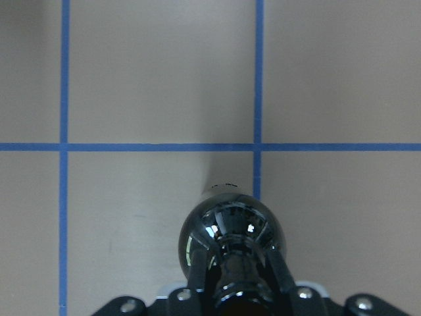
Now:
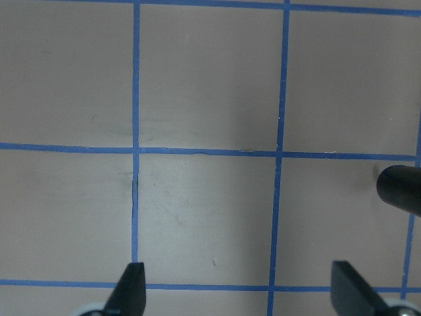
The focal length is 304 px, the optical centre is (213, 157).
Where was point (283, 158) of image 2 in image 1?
out of view
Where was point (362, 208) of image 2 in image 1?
out of view
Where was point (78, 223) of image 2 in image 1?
out of view
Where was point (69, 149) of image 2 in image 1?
out of view
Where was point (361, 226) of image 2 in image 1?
out of view
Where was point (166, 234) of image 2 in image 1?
out of view
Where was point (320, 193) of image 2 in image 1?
out of view
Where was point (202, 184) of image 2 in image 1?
out of view
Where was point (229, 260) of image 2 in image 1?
out of view
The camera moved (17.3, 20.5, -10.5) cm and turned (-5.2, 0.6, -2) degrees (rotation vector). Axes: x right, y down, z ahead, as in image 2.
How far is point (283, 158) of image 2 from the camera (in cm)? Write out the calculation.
Match in image 1: out of view, so can't triangulate
Depth ≈ 51.6 cm
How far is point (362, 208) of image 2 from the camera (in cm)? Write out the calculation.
Match in image 1: out of view, so can't triangulate
Depth ≈ 52.8 cm
